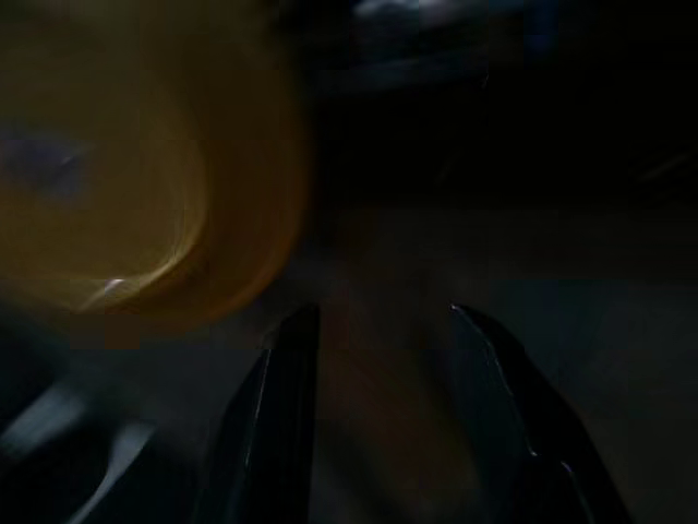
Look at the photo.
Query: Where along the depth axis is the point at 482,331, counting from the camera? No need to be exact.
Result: 9 centimetres.
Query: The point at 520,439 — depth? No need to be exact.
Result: 7 centimetres.
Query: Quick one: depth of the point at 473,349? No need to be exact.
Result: 9 centimetres.
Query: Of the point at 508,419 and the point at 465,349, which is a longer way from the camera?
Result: The point at 465,349.
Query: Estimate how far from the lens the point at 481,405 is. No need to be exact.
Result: 8 centimetres.
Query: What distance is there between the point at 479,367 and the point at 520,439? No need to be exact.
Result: 2 centimetres.
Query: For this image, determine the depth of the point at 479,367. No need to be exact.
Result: 9 centimetres.
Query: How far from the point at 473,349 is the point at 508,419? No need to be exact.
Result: 2 centimetres.
